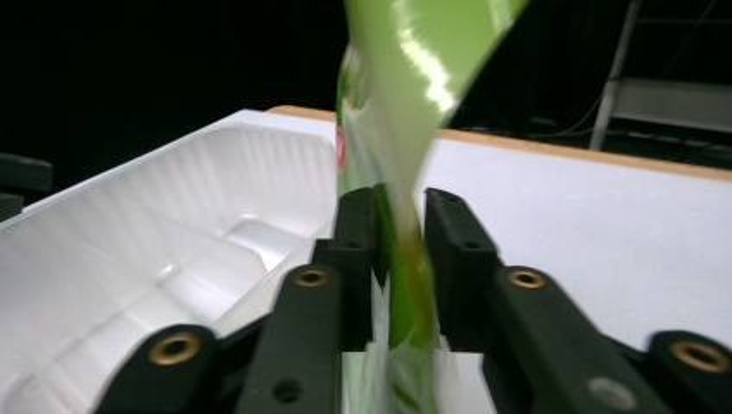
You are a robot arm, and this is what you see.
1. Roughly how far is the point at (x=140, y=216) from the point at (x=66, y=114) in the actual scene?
83.3 cm
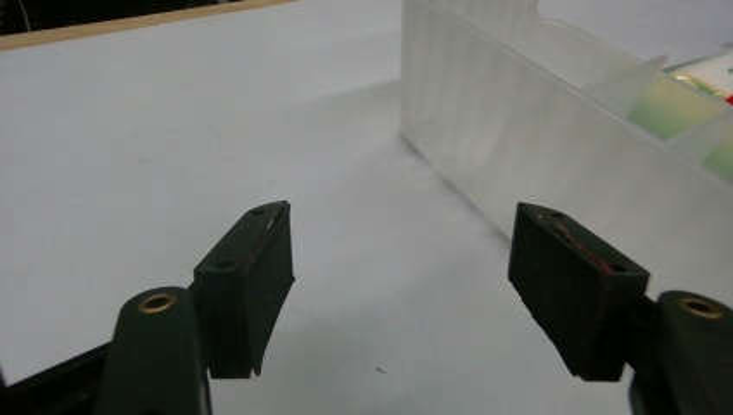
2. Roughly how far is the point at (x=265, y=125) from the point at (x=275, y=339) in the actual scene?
14.6 cm
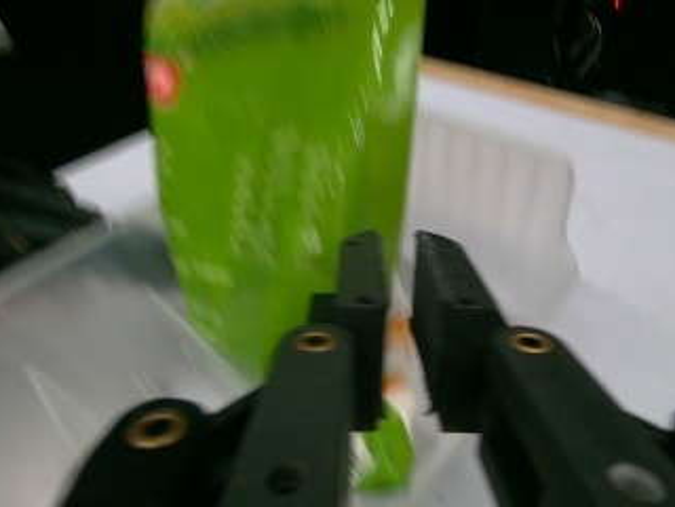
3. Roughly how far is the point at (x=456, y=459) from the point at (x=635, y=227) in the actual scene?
19.1 cm
